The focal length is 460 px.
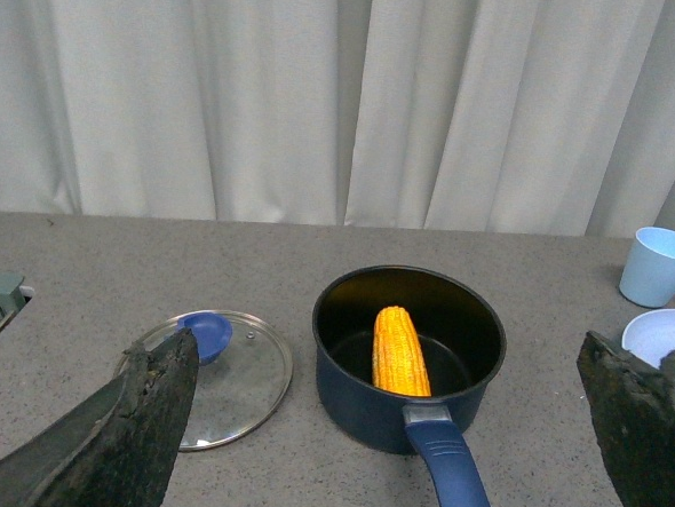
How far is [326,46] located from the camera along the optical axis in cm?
56.1

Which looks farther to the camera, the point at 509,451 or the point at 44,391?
the point at 44,391

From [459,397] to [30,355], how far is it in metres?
0.419

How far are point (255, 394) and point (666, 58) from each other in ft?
2.192

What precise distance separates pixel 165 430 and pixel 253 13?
1.879ft

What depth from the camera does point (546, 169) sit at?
0.665 metres

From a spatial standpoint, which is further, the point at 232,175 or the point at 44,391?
the point at 232,175

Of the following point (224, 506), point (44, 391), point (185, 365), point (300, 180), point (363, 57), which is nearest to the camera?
point (185, 365)

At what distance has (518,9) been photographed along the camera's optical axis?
538 millimetres

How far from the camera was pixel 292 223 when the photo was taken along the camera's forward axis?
70.9 centimetres

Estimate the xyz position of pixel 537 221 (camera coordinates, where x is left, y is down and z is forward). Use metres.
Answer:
(-0.315, -0.050, 0.714)

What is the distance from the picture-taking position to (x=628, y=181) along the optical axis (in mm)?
692

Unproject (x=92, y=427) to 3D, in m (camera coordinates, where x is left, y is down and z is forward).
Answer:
(0.037, 0.026, 0.068)

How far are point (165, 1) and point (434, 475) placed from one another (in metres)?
0.572

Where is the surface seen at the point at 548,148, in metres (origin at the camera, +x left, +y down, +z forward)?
(-0.301, -0.150, 0.647)

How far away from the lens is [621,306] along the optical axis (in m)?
0.581

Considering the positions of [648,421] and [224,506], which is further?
[224,506]

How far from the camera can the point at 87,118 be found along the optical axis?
616 mm

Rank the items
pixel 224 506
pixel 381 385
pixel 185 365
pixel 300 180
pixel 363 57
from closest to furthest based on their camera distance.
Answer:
pixel 185 365
pixel 224 506
pixel 381 385
pixel 363 57
pixel 300 180

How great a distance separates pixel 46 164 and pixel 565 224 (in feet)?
2.605

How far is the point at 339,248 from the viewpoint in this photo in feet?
2.150

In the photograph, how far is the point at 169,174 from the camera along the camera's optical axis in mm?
662

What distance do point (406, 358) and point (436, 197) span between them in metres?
0.347
